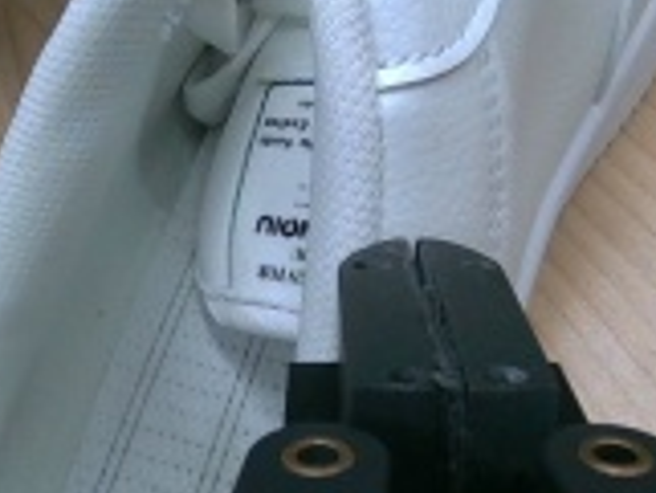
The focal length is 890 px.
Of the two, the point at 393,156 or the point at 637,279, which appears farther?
the point at 637,279

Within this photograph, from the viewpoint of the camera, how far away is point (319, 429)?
0.250ft

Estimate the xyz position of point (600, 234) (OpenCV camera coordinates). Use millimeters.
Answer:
(59, -3, 191)

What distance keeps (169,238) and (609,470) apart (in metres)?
0.14

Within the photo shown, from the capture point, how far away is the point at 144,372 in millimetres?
191

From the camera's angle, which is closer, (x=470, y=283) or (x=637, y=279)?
(x=470, y=283)

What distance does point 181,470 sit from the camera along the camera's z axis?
18.3cm

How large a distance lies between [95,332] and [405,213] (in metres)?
0.08

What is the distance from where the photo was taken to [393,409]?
81mm

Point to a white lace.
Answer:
[344,87]

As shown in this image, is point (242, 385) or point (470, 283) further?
point (242, 385)

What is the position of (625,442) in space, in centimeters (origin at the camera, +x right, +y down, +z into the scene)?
(2.5, 1.7, 7.4)

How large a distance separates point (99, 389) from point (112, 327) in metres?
0.01

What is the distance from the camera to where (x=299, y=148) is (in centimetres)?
17.9

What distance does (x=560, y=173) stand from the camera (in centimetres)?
18.3

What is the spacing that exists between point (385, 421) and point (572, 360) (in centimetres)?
10.8

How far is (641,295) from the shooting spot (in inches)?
7.17

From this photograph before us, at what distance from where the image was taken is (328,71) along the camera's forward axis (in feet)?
0.49
